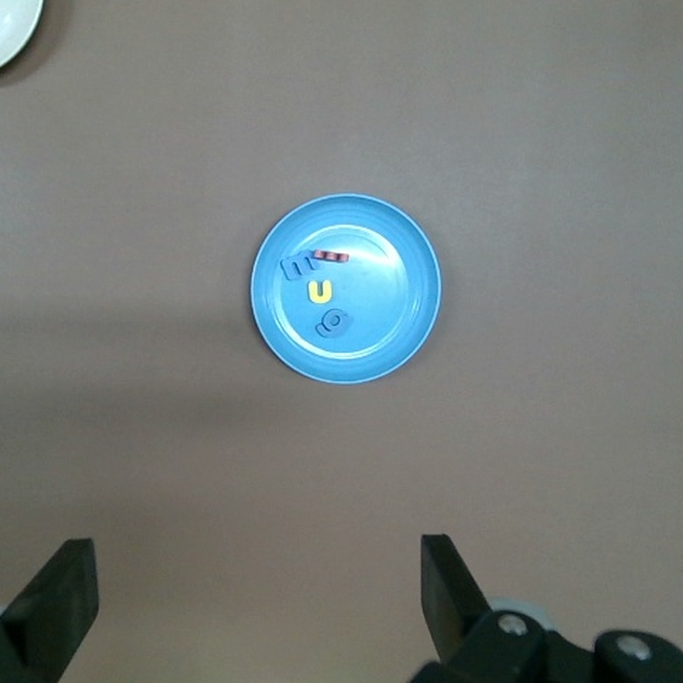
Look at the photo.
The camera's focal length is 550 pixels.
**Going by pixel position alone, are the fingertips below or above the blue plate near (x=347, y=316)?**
Below.

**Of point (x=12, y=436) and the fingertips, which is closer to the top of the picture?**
Point (x=12, y=436).

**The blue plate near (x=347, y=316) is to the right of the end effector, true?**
Yes.

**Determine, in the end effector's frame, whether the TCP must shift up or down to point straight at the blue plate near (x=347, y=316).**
Up.

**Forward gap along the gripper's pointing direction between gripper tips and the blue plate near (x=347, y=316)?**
43.7 centimeters.

